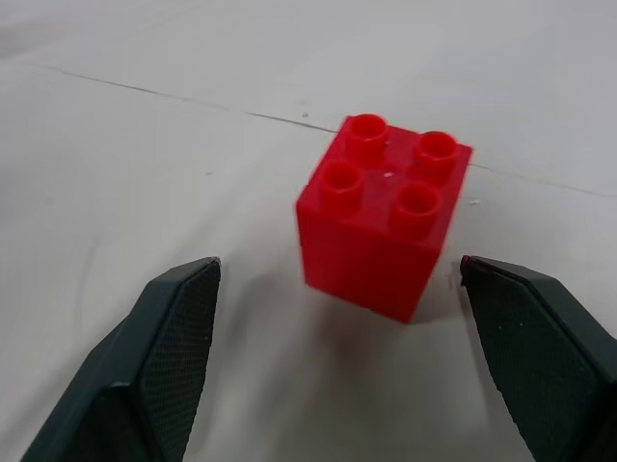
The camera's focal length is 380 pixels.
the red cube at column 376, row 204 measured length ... 2 in.
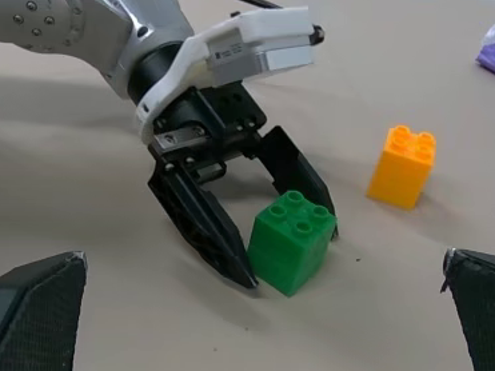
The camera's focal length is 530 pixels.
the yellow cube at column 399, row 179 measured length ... 2 in.
